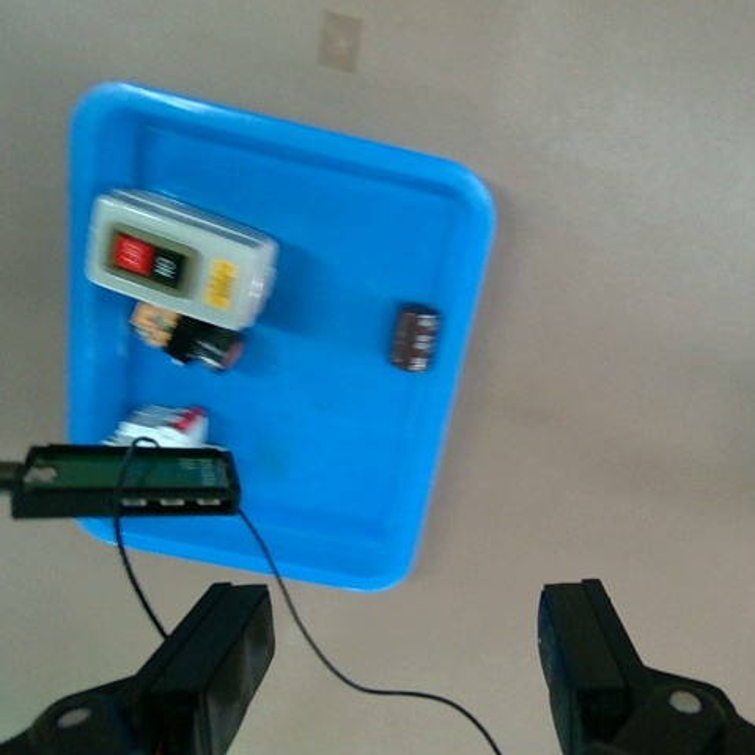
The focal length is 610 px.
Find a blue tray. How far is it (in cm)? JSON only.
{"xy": [334, 433], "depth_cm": 47.2}
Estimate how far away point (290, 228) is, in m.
0.417
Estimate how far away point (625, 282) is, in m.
0.430
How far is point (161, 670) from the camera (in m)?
0.116
